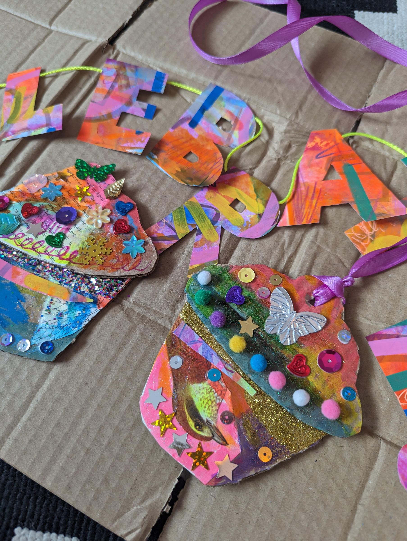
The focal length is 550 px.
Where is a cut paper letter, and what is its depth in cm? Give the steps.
Location: (218, 217)
Endpoints: (154, 245), (272, 192)
Size in pixels = √((272 − 154)² + (245 − 192)²) = 129 px
Physical size ≈ 8.7 cm
Distance = focal length × physical size ÷ size in pixels = 550 × 8.7 ÷ 129 = 37.1 cm
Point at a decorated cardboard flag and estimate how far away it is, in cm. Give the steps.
Location: (253, 367)
Endpoints: (167, 452), (339, 297)
Size in pixels = √((339 − 167)² + (452 − 297)²) = 232 px
Physical size ≈ 13.5 cm
Distance = focal length × physical size ÷ size in pixels = 550 × 13.5 ÷ 232 = 32.0 cm
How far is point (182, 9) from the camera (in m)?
0.452
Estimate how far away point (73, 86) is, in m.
0.413
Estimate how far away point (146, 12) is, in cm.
45.0
